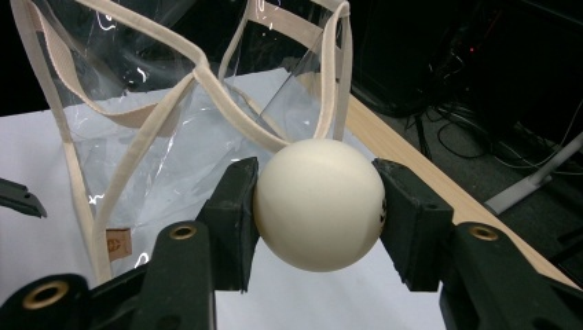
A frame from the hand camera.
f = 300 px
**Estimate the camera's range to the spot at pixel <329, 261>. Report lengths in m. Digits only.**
0.083

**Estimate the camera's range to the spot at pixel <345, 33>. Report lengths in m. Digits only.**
0.237

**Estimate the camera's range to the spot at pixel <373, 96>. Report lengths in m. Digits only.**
1.628

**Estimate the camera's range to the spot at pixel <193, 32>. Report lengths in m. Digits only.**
0.347

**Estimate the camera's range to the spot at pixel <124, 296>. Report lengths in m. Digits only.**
0.062

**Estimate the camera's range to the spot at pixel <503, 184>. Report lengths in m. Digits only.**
1.377

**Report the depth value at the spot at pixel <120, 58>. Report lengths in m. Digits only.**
0.327

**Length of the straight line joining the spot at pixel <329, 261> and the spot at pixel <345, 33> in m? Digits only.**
0.205

